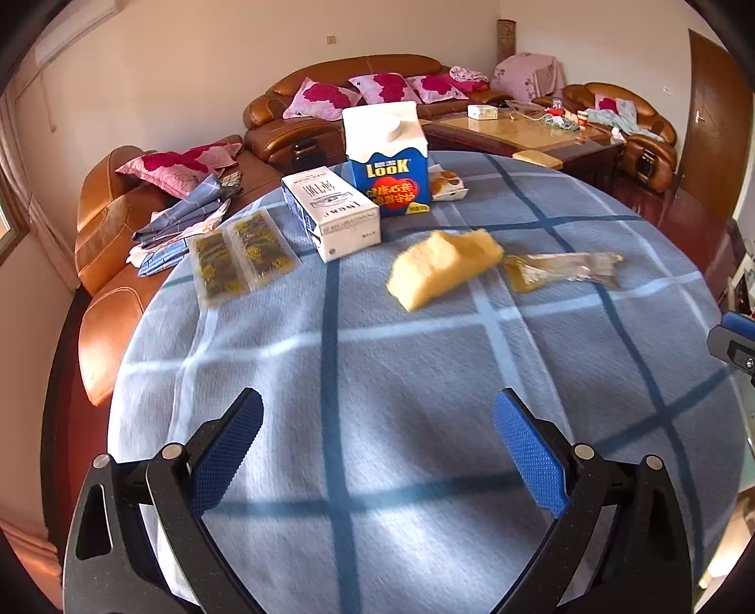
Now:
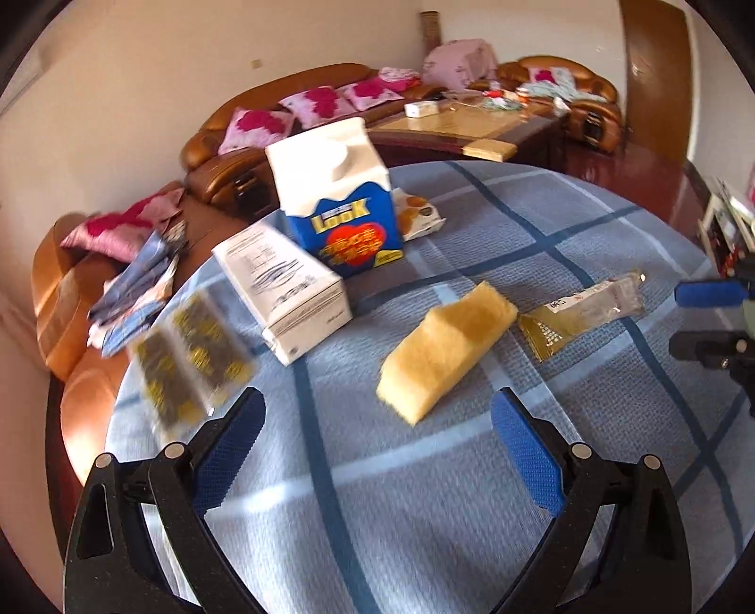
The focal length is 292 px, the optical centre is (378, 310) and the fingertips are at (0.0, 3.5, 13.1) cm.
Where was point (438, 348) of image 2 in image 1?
[435, 254]
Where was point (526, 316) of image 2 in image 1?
[510, 258]
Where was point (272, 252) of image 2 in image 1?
[330, 186]
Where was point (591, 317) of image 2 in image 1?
[561, 268]
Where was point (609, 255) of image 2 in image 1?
[598, 242]
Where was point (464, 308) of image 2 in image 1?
[462, 239]
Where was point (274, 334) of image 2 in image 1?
[321, 232]
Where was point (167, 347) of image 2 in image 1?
[225, 244]
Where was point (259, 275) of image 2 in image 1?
[318, 198]
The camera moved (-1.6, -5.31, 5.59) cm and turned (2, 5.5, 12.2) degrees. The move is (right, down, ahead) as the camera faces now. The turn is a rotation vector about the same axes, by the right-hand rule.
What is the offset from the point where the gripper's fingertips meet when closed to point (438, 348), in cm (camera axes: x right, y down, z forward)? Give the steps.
Same point in image 1: (435, 254)
Lens distortion: small
Corrected for the turn = (435, 254) rotated by (-2, -5.5, -12.2) degrees = (395, 257)
Shift in y = 257 − 348 = -91 px
Pixels from centre = 257 − 310 = -53 px
Depth = (focal length × move down − pixels from centre × move ahead) ÷ shift = (292 × (-5.31) − (-53) × 5.59) ÷ (-91) = (-1550.52 − (-296.27)) ÷ (-91) = -1254.25 ÷ (-91) = 13.8 cm
Right of the camera = (x − centre x) × depth ÷ focal length = (438 − 378) × 13.8 ÷ 292 = 2.8 cm
Down from the camera = (y − centre y) × depth ÷ focal length = (348 − 310) × 13.8 ÷ 292 = 1.8 cm
From the fingertips = (right, down, depth) − fingertips = (2.8, 1.8, 13.8) − (0.0, 3.5, 13.1) = (2.8, -1.7, 0.7) cm
Would closing now pinch that exact spot? maybe
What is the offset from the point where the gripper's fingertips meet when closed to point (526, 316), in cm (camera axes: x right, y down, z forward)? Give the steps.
Same point in image 1: (510, 258)
Lens distortion: too large to triangulate
Depth by eye ≈ 15.7 cm
Right of the camera ≈ 8.8 cm
Down from the camera ≈ 0.3 cm
From the fingertips = (right, down, depth) − fingertips = (8.8, 0.3, 15.7) − (0.0, 3.5, 13.1) = (8.8, -3.2, 2.6) cm
Would closing now pinch that exact spot? no
